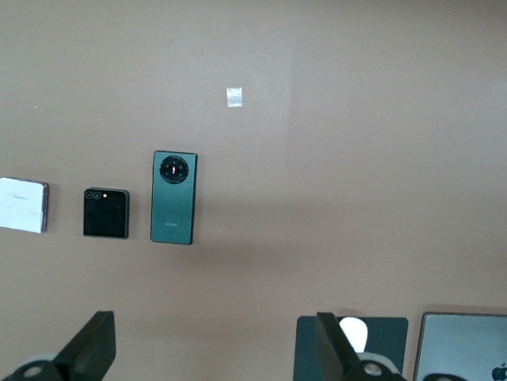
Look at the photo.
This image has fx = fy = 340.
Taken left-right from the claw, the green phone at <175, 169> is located 9.3 centimetres to the left.
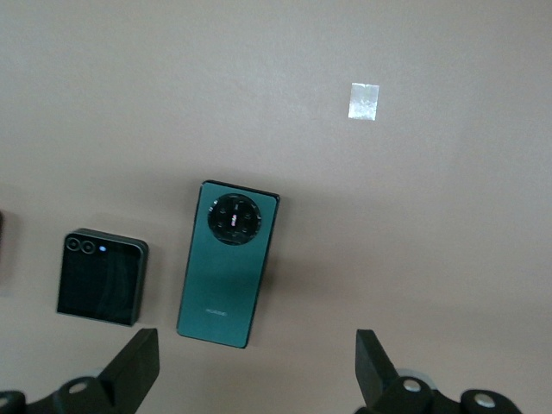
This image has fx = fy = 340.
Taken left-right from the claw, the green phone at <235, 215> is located 2.9 centimetres to the left.
